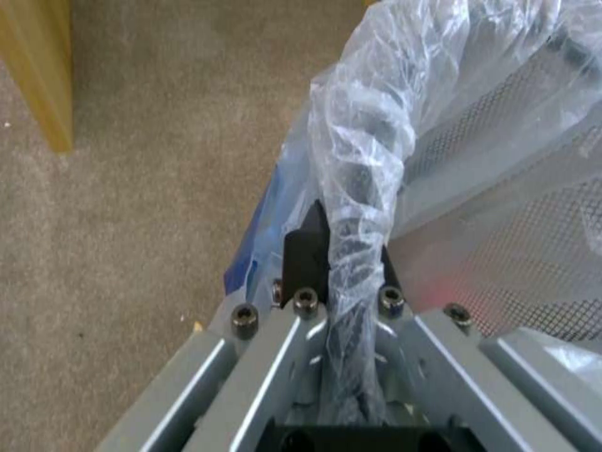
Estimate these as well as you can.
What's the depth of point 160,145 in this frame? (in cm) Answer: 47.0 centimetres
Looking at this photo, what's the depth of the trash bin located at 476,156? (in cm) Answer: 18.5 centimetres
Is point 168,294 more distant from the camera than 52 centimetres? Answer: no
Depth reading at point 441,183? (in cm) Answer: 19.7 centimetres
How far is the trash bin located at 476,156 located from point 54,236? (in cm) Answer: 46.9 centimetres
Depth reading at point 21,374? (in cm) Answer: 33.1 centimetres
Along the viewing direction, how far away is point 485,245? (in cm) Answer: 21.7 centimetres
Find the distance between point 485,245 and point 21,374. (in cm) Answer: 46.6 centimetres
